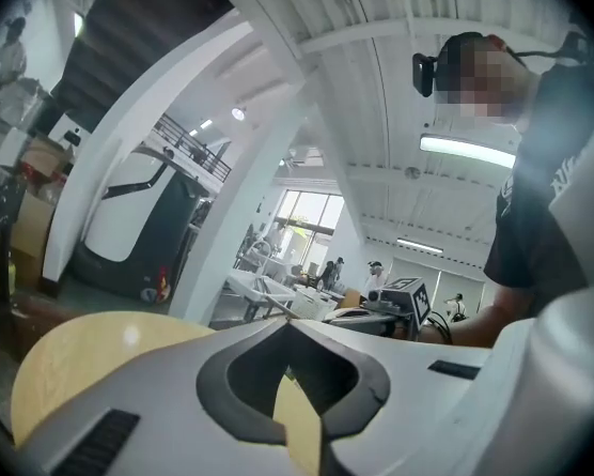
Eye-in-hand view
nearer of the spot at <312, 297> and the spot at <293, 209>: spot at <312, 297>
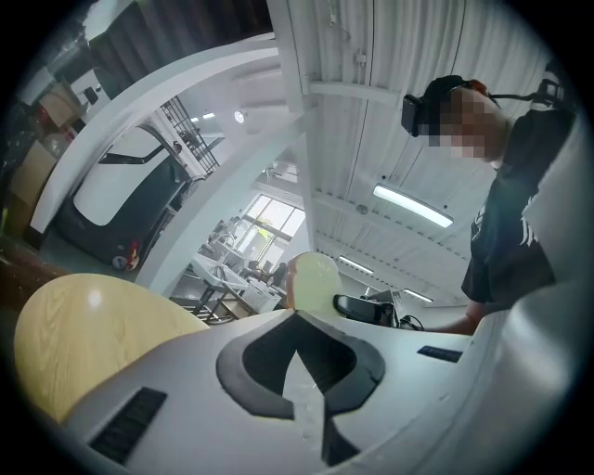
nearer of the spot at <400, 257> and the spot at <400, 224>: spot at <400, 224>
